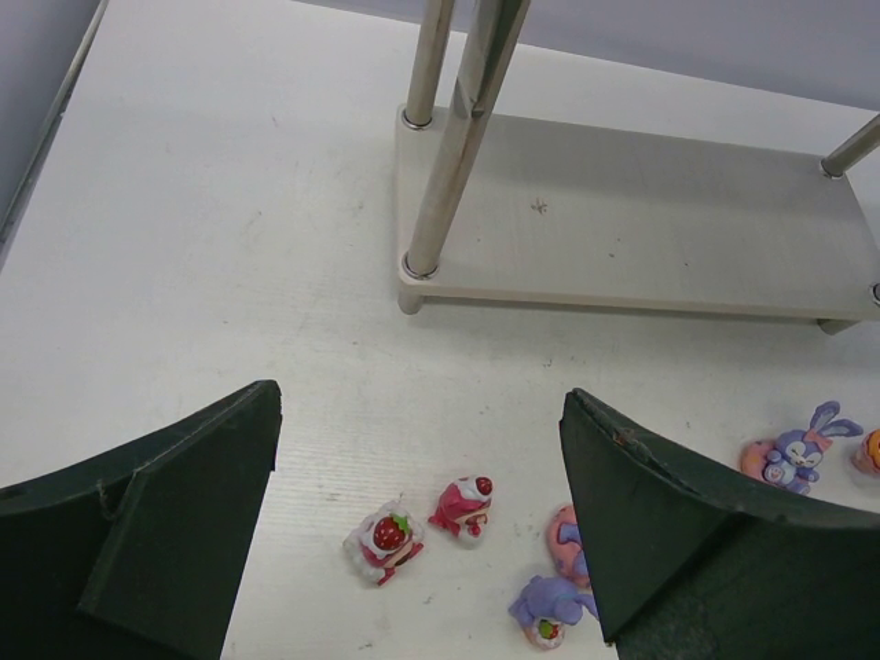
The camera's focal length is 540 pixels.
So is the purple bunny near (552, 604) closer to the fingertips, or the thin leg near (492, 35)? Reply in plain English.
Closer one's the thin leg.
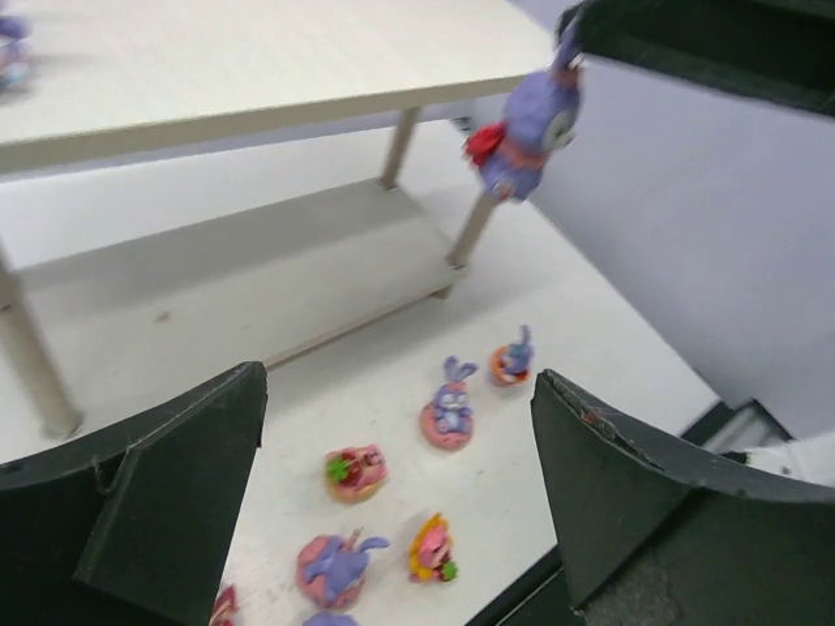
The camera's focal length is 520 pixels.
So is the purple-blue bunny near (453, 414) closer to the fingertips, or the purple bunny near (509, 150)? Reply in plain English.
Closer one's the purple bunny.
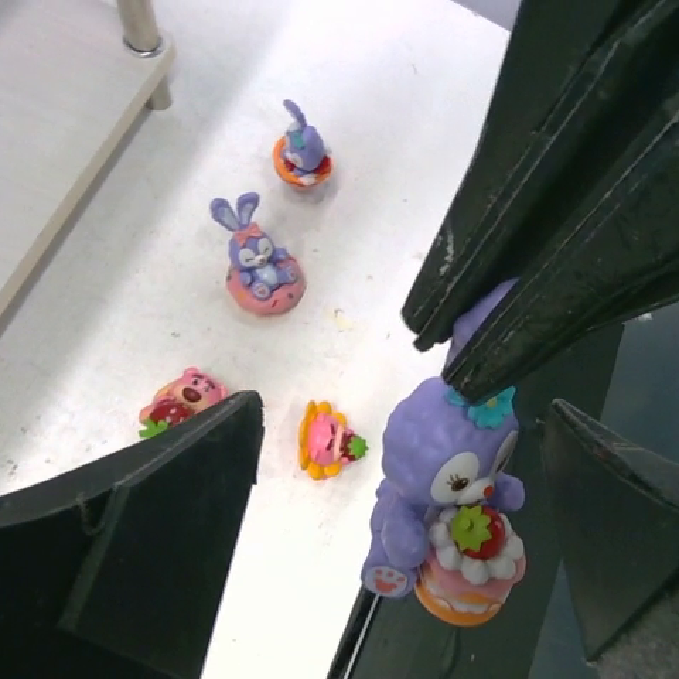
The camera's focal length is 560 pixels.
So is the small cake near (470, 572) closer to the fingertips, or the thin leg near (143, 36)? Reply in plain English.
Closer one's the small cake.
